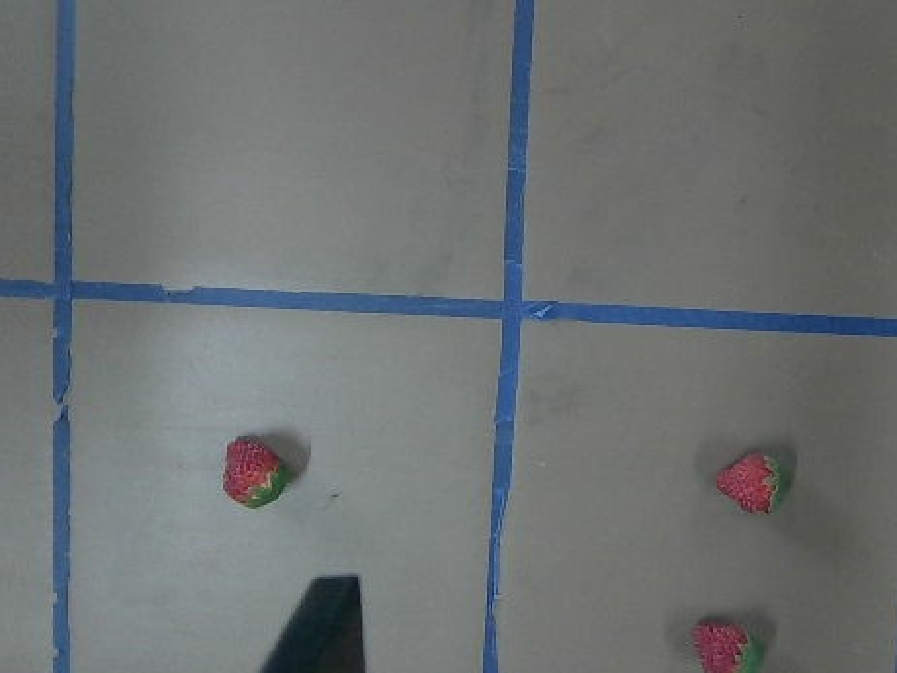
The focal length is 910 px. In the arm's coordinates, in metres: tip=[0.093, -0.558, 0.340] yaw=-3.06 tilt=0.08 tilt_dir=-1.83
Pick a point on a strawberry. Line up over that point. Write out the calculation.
Strawberry: pixel (255, 478)
Spot straight below the gripper: (576, 353)
Offset right in the picture ≈ -0.170 m
Offset up in the picture ≈ -0.057 m
Picture right, in the arm's axes = (cos(yaw), sin(yaw)) = (cos(-3.06), sin(-3.06)) = (-0.997, -0.082)
Picture up, in the arm's axes = (-sin(yaw), cos(yaw)) = (0.082, -0.997)
Move = offset right * picture right + offset up * picture up = -0.170 * (-0.997, -0.082) + (-0.057) * (0.082, -0.997) = (0.165, 0.071) m
New position = tip + move = (0.093, -0.558) + (0.165, 0.071) = (0.258, -0.487) m
Length of the move = sqrt(0.165^2 + 0.071^2) = 0.180 m
Lined up already (within 0.02 m)? 0.180 >= 0.02, so no
